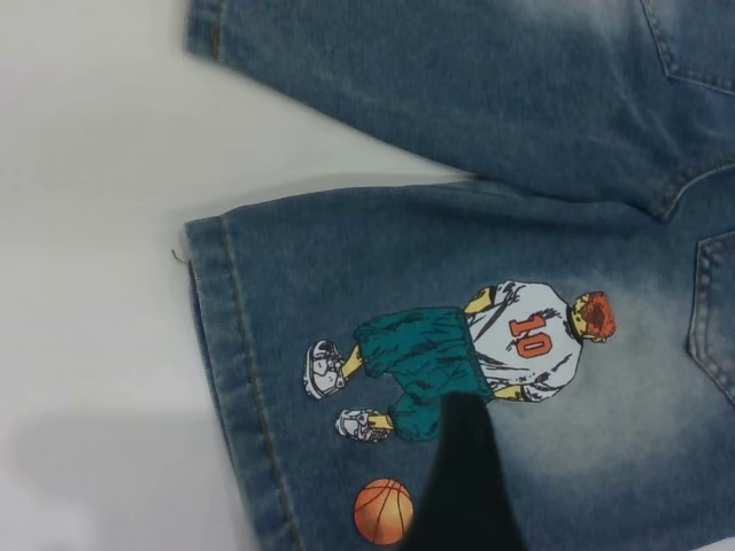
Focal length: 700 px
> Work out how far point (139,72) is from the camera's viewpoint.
27.7 cm
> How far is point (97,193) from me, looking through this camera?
26.6 cm
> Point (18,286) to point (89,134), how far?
6.2 cm
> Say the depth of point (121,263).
26.4 cm
